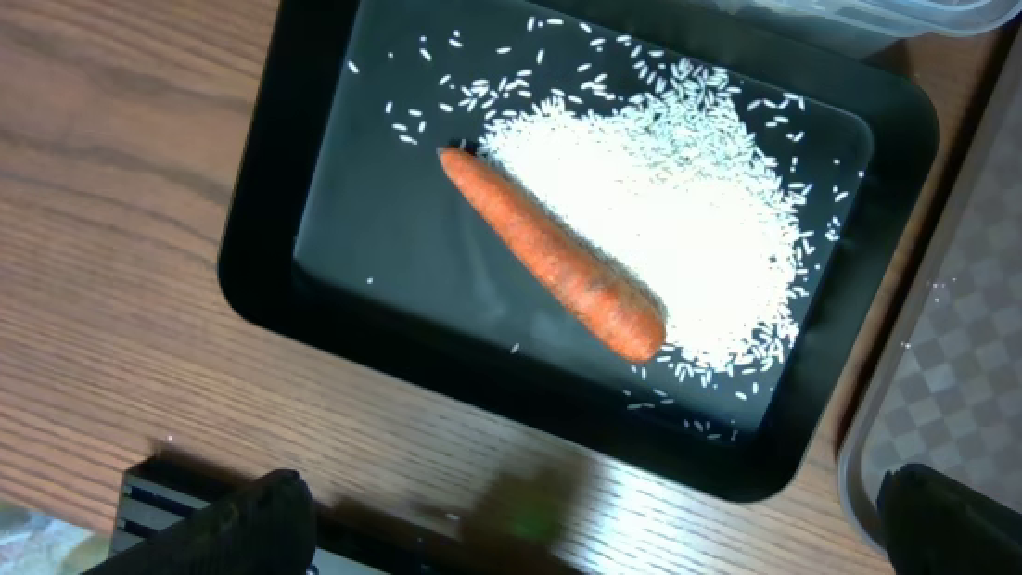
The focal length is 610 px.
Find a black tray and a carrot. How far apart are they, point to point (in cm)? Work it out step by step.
Black tray: at (338, 255), depth: about 30.1 cm
Carrot: at (611, 305), depth: about 26.7 cm
Difference across the image: about 13.8 cm
Depth difference = 30.1 - 26.7 = 3.4 cm
Total distance = sqrt(difference across the image^2 + depth difference^2) = sqrt(13.8^2 + 3.4^2) = 14.2 cm
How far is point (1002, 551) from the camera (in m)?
0.068
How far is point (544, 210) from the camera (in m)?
0.286
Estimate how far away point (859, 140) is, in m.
0.269
